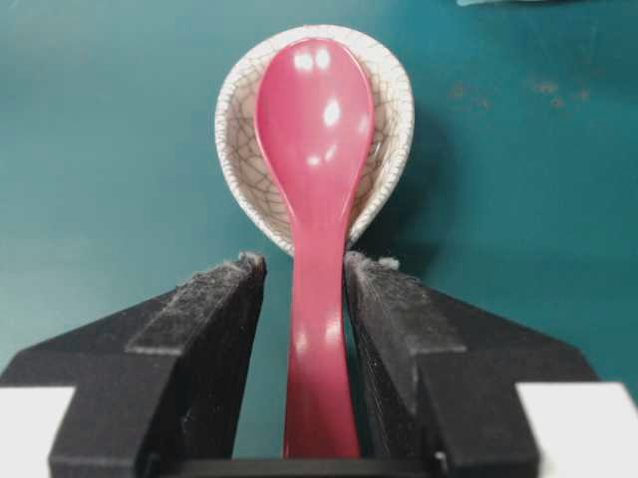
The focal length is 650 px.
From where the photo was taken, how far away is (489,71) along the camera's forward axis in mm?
243

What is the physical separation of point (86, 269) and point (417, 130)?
124mm

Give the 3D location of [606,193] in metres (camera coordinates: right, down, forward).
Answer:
(0.096, -0.018, 0.212)

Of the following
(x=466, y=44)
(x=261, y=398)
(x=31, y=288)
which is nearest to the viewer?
(x=261, y=398)

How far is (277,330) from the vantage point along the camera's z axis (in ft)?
0.65

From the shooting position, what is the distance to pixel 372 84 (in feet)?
0.69

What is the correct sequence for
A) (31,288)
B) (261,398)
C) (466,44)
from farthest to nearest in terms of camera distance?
(466,44)
(31,288)
(261,398)

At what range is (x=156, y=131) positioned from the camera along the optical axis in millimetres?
244

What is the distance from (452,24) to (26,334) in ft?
0.64

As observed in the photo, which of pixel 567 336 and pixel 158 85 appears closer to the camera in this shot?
pixel 567 336

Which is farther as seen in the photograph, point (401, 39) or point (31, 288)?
point (401, 39)

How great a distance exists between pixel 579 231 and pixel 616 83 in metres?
0.07

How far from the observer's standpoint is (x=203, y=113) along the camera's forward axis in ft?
0.81

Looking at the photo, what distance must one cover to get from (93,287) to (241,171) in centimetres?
6.3

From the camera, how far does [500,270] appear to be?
0.660 feet

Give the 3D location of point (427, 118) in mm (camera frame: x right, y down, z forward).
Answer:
(41, -47, 235)

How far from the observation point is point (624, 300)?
193 mm

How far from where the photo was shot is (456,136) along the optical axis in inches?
9.03

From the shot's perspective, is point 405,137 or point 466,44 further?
point 466,44

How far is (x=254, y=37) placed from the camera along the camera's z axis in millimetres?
265

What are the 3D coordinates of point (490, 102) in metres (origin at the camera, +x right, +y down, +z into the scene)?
(0.064, -0.053, 0.236)

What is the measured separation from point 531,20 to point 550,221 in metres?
0.09

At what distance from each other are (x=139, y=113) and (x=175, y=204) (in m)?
0.05
